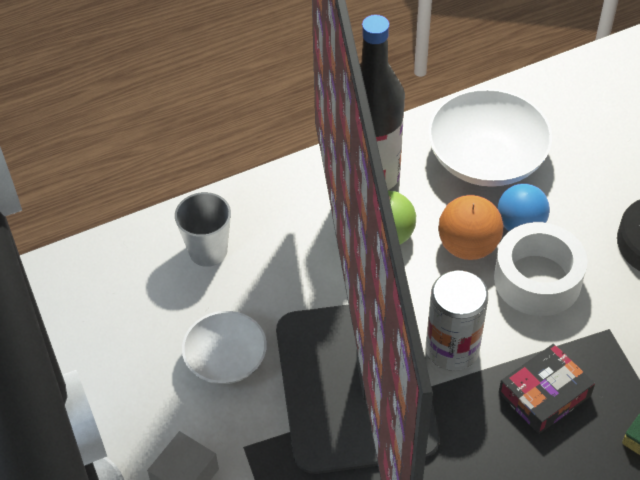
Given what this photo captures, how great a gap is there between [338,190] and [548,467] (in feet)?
1.309

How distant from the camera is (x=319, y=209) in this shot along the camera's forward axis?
1.626 m

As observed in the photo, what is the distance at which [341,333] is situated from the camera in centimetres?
149.3

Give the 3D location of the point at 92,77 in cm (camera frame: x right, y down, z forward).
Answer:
(-51.4, -36.7, 276.3)

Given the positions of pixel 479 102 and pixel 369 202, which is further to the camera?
pixel 479 102

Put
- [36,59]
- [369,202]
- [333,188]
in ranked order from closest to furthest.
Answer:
[369,202]
[333,188]
[36,59]

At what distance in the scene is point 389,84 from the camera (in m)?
1.459

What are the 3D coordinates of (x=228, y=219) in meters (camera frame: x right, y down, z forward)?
(-0.114, -0.025, 1.519)

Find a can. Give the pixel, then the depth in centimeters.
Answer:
(456, 320), 138.1 centimeters

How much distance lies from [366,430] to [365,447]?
22 mm

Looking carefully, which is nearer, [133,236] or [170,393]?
[170,393]

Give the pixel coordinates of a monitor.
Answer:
(372, 296)

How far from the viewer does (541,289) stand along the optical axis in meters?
1.484

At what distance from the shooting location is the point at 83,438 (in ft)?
3.894

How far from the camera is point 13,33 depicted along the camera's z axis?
2.854 metres

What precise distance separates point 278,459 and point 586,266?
44.6 centimetres

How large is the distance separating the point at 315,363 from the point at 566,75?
60.7 centimetres

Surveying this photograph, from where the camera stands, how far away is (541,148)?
1.647 meters

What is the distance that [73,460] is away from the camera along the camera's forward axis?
96.9cm
